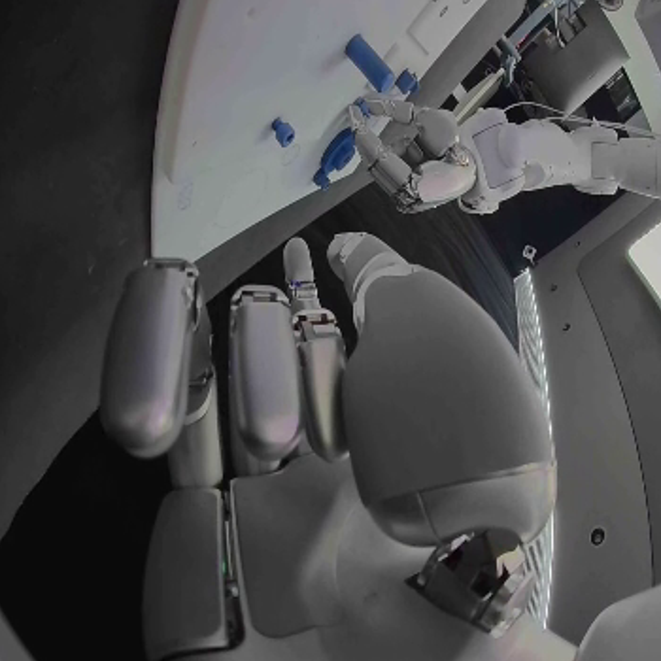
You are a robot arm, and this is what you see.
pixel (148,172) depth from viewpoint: 114 millimeters
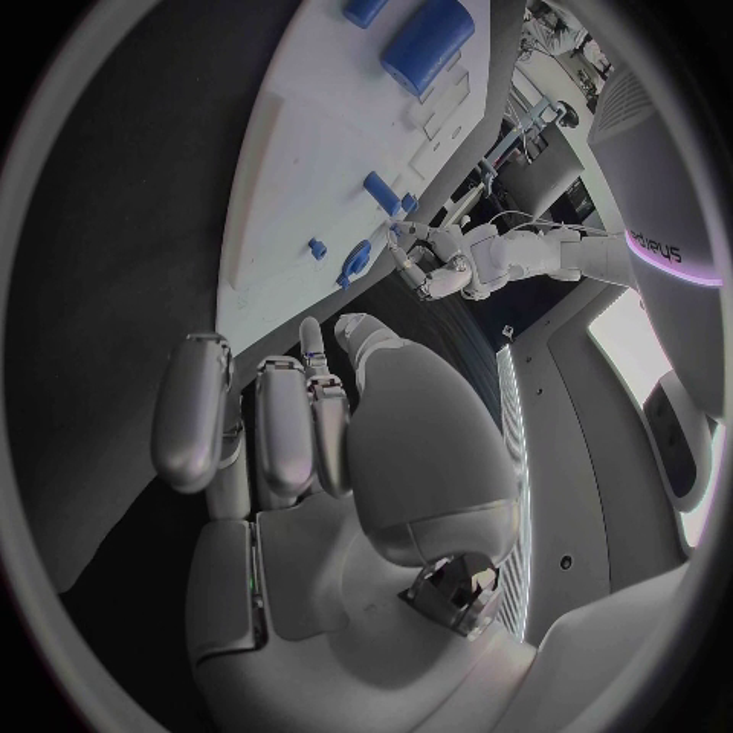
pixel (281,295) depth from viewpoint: 219 millimeters
